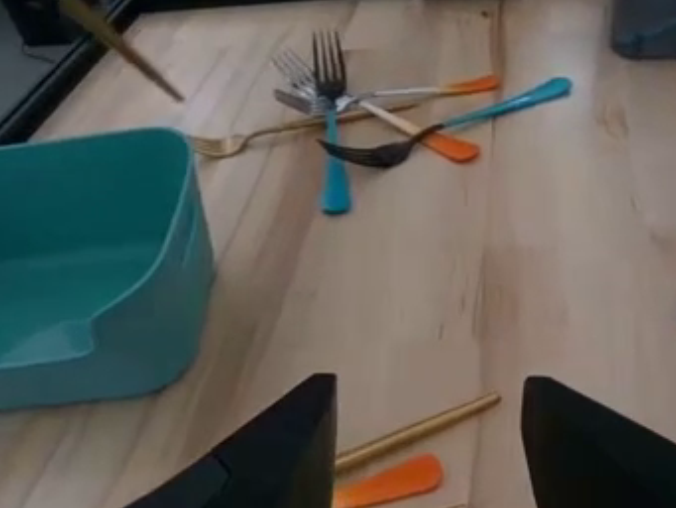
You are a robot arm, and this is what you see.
How far should I advance the hand so its fingertips are level with the gold fork?
Options: 15.6 in | 10.2 in | 23.9 in
15.6 in
lateral offset of the gold fork from the gripper fingers?
Options: 5.0 in left | 5.0 in right
5.0 in left
